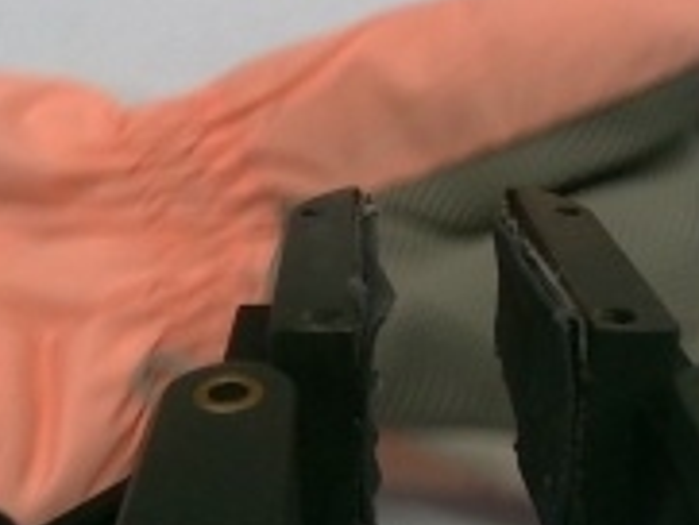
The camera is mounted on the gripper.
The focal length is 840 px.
Along the viewing direction, how far away is pixel <264, 519> (centimetres)?
~5.9 centimeters
How far does the camera sit from pixel <9, 438> (centimetres)?
~16.3 centimeters
If you stretched a string from pixel <635, 414> straight to pixel <9, 438>, how long would it be (centimetres)?
~12.7 centimeters
How far is pixel <635, 414> from where the picture was taken (centimetres)?
~7.7 centimeters
How far off is pixel <264, 519> from pixel <233, 221> (centimetres)?
~13.5 centimeters
Depth order question: does pixel <276, 198> come after pixel <326, 422> going away from the camera?
Yes
What's the z-distance of pixel <260, 480> from the camera (centimetres)?
~6.3 centimeters
